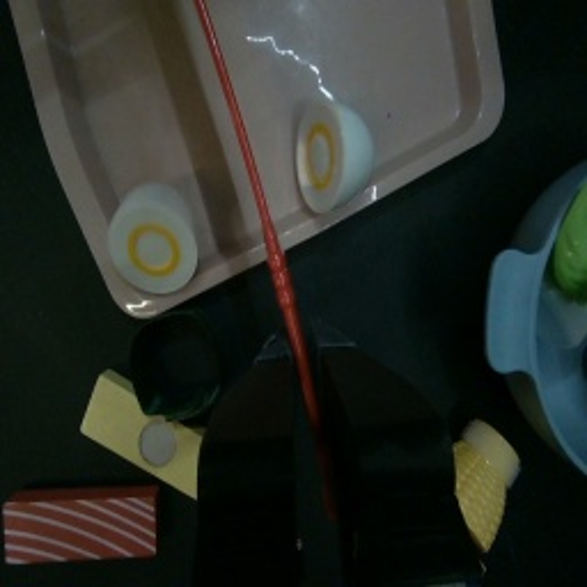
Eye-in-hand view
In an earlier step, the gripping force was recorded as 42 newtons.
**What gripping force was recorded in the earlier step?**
The recorded gripping force was 42 newtons.

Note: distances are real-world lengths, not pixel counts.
**what is distance between pixel (175, 434) and pixel (537, 97)**
25.0cm

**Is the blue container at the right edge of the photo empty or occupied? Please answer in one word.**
Occupied

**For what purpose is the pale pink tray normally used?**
Holding or carrying food

**Check whether the distance from the camera to the yellow block at pixel (129, 425) is below 10cm.**
No

**How far does the yellow block at pixel (129, 425) sit from pixel (76, 47)?**
14.9cm

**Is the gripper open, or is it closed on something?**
The gripper is closed on a thin red stick.

